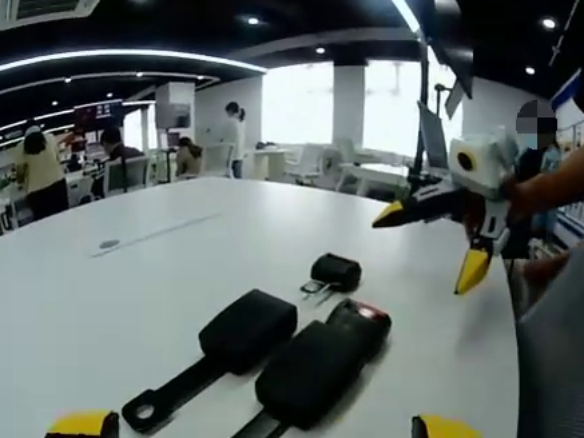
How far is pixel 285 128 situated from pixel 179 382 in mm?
5093

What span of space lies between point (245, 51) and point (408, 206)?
516.3 cm

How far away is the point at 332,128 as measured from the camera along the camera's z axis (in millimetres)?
4452

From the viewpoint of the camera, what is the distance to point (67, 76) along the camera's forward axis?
3.407m

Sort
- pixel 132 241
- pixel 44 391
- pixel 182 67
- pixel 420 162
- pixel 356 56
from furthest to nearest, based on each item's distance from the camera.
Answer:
pixel 182 67 → pixel 356 56 → pixel 420 162 → pixel 132 241 → pixel 44 391

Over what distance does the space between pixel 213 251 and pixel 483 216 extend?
36.7 cm

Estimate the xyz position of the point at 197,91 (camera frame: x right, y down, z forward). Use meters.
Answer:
(-2.062, -3.073, 5.895)

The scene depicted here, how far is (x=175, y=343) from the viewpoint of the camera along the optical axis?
21.4cm

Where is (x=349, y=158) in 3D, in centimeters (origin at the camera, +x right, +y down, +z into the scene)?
(61.8, -66.8, 298.3)

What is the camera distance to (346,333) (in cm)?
20.6

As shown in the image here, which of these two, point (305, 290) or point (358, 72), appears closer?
point (305, 290)

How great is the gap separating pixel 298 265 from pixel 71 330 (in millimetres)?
292

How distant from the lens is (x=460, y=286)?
0.726 feet

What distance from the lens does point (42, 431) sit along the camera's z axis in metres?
0.096

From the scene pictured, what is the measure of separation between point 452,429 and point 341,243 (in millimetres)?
396

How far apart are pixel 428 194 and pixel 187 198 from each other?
653 mm

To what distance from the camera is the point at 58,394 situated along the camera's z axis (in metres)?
0.133

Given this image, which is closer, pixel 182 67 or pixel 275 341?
pixel 275 341

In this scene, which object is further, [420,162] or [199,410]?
[420,162]

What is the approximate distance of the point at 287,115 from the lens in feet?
15.963

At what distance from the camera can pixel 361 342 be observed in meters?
0.187

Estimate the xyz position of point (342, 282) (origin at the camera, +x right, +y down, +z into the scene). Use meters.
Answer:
(0.058, 0.070, 0.312)

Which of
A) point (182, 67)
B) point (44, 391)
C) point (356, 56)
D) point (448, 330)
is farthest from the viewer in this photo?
point (182, 67)
